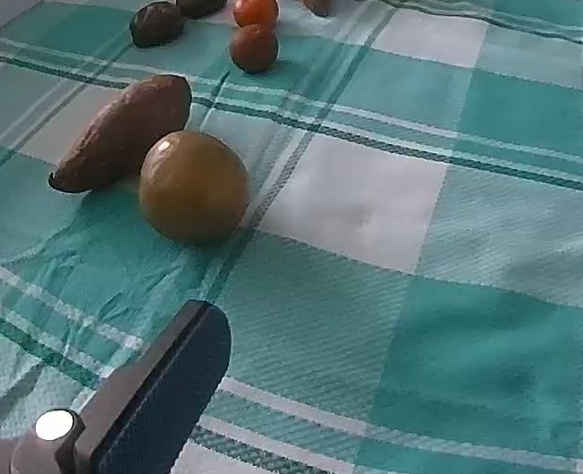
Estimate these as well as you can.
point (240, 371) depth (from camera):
8.0 inches
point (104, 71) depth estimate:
14.2 inches
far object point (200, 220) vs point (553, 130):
Point (553, 130)
